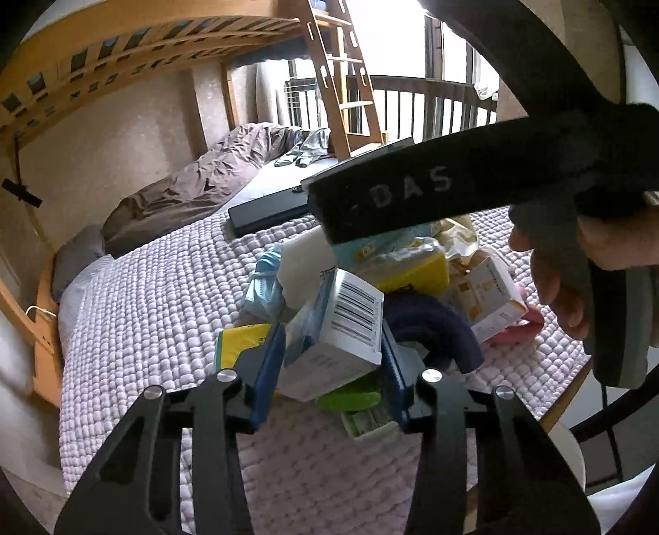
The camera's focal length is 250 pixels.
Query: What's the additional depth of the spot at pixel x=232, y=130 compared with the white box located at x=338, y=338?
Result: Just about 190 cm.
